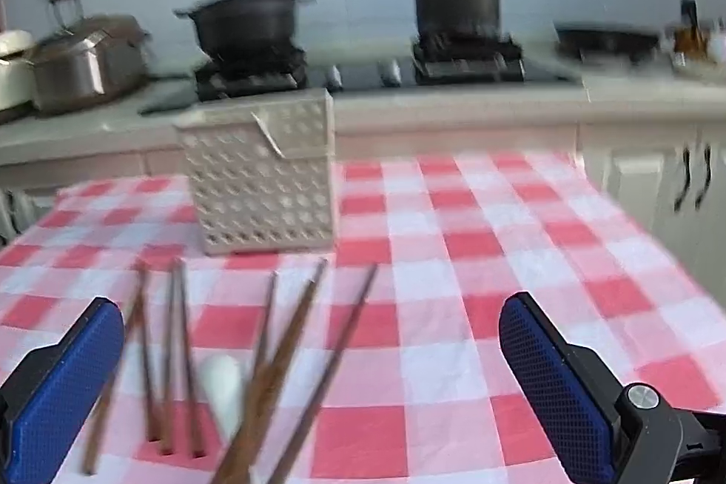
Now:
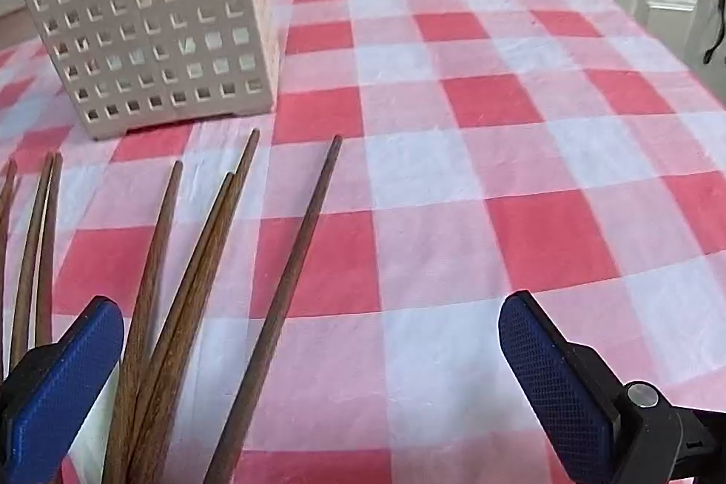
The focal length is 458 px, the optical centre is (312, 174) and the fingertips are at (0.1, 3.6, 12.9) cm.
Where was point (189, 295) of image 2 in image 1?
[289, 340]
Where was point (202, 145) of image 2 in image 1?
[289, 265]
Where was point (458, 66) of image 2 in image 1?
[457, 226]
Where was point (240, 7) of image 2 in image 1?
[323, 183]
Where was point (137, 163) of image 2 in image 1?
[243, 271]
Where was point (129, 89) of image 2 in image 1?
[243, 225]
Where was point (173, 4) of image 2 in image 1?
[283, 176]
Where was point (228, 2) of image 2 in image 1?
[316, 179]
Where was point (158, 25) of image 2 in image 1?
[270, 187]
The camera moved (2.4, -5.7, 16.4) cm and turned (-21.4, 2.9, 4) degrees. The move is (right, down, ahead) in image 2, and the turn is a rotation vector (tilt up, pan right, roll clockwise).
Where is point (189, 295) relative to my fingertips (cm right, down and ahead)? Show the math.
In image 1: (289, 340)
Lens distortion: small
Corrected for the turn = (289, 340) rotated by (21.4, -2.9, -4) degrees = (273, 164)
Parallax in y = 164 - 295 = -131 px
Pixels from centre = 164 - 174 = -10 px
Depth = (focal length * move down - pixels from centre * move ahead) / parallax = (458 * (-5.7) - (-10) * 16.4) / (-131) = (-2610.6 - (-164)) / (-131) = -2446.6 / (-131) = 18.7 cm
Right of the camera: about -5.2 cm
Down from the camera: about 5.2 cm
Offset = (right, down, depth) - fingertips = (-5.2, 5.2, 18.7) - (0.1, 3.6, 12.9) = (-5.3, 1.6, 5.8) cm
Between the fingers? no
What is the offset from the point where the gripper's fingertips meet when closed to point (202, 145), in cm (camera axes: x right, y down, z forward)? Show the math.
In image 1: (289, 265)
Lens distortion: small
Corrected for the turn = (289, 265) rotated by (21.4, -2.9, -4) degrees = (266, 94)
Parallax in x = 266 - 202 = 64 px
Pixels from centre = 266 - 312 = -46 px
Depth = (focal length * move right - pixels from centre * move ahead) / parallax = (458 * 2.4 - (-46) * 16.4) / 64 = (1099.2 - (-754.4)) / 64 = 1853.6 / 64 = 29.0 cm
Right of the camera = (x - centre x) * depth / focal length = (202 - 312) * 29.0 / 458 = -7.0 cm
Down from the camera = (y - centre y) * depth / focal length = (145 - 174) * 29.0 / 458 = -1.8 cm
Offset = (right, down, depth) - fingertips = (-7.0, -1.8, 29.0) - (0.1, 3.6, 12.9) = (-7.1, -5.4, 16.1) cm
Between the fingers? no
